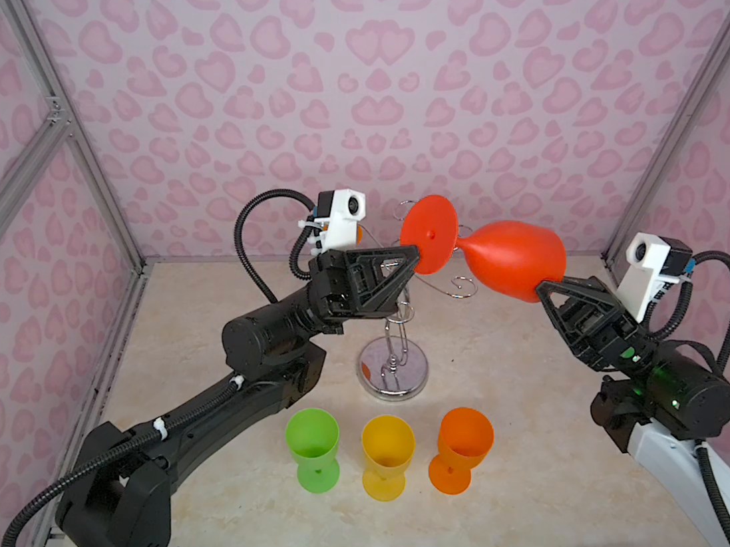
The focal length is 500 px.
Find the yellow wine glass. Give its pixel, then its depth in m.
(388, 443), 0.813 m
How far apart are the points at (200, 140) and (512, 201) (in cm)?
69.6
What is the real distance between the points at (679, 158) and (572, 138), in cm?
21.8
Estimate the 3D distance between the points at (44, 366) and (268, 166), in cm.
58.9
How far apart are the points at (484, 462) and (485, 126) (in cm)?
65.0
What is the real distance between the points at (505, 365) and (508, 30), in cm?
63.3
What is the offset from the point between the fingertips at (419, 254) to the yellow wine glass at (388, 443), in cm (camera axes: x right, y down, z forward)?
-0.3, 27.9, 33.0
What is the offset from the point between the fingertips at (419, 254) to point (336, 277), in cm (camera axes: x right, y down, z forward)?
-8.1, 2.1, 2.4
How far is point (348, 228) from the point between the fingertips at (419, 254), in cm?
9.2
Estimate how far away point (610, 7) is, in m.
0.842
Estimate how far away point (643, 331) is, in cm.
50.0
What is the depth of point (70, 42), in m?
0.868
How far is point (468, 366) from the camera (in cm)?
103.0
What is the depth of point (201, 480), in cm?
88.4
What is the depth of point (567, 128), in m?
1.014
